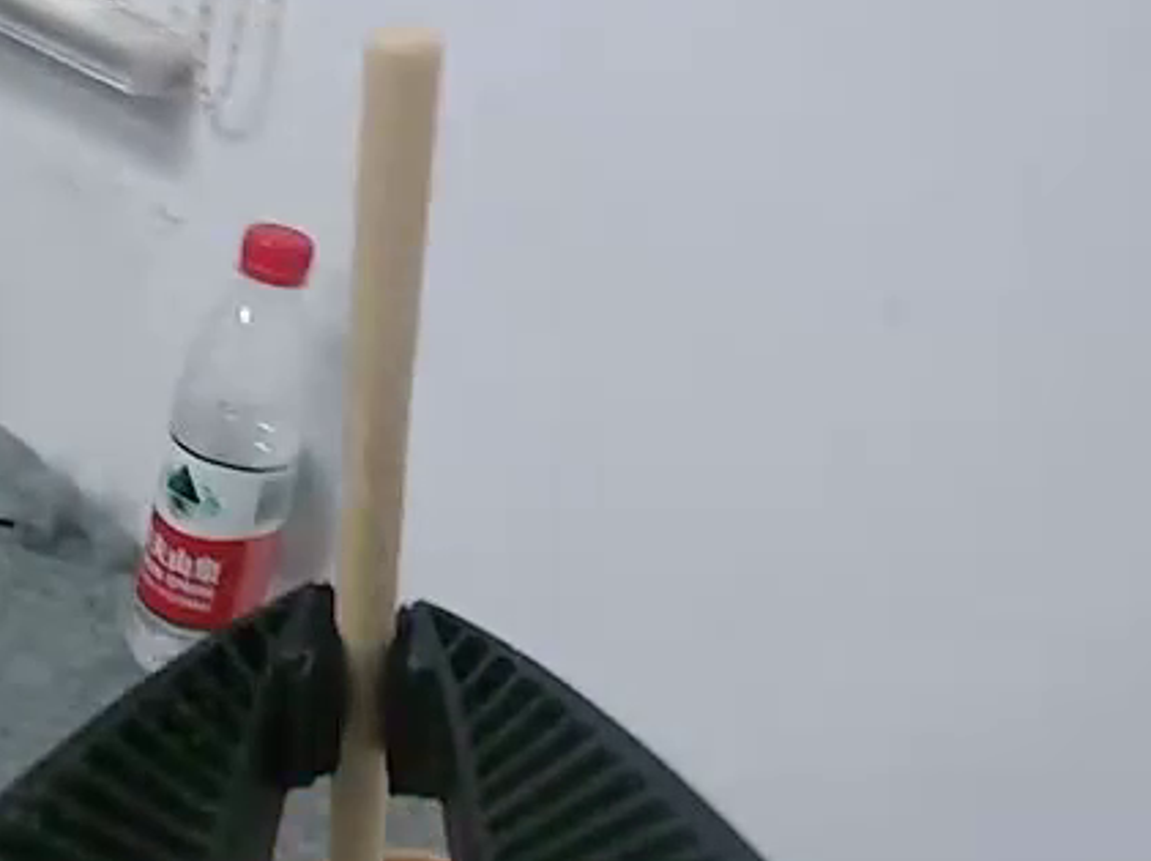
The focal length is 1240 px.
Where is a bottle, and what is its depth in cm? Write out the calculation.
Location: (206, 567)
Opposite edges: (171, 438), (296, 466)
Size in pixels = √((296 − 171)² + (466 − 438)²) = 128 px
Actual size ≈ 6.1 cm
Depth = focal length × actual size / size in pixels = 1240 × 6.1 / 128 = 59.1 cm
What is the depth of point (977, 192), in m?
0.451
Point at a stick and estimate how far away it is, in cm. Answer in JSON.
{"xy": [364, 616], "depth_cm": 12.6}
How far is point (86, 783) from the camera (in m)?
0.092
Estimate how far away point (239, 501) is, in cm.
58.7
